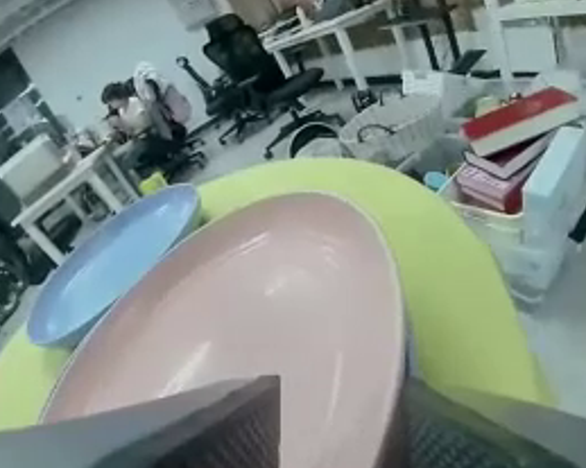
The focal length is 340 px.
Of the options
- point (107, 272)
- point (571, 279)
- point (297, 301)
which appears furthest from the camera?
point (571, 279)

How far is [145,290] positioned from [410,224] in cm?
18.9

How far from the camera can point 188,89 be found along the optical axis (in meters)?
4.837

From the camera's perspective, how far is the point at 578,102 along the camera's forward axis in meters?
0.567

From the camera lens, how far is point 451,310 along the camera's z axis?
161 mm

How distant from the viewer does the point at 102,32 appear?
411.9 cm

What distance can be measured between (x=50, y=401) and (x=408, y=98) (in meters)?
1.446

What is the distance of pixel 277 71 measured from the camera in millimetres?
2636

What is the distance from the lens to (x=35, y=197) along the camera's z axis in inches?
70.94

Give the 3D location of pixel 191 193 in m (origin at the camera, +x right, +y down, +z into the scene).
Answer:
(-0.120, -0.047, 0.397)

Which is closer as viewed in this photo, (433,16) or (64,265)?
(64,265)

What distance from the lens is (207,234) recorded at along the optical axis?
227 millimetres

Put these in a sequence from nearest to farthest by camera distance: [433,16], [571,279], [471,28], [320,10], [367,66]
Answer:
[571,279] → [433,16] → [471,28] → [320,10] → [367,66]

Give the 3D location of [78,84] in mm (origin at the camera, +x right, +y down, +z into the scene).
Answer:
(-3083, -2046, 4245)

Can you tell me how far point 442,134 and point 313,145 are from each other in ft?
1.701

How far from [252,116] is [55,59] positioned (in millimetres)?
3074

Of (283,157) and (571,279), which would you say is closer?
(571,279)

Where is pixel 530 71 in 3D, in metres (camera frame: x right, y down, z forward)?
(1.401, -0.976, 1.608)

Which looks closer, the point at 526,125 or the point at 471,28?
the point at 526,125

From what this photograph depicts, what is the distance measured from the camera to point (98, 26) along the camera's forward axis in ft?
13.313

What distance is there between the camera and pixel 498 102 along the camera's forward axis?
4.002 ft

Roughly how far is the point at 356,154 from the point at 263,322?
1189mm

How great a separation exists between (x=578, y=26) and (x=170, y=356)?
2.160 m
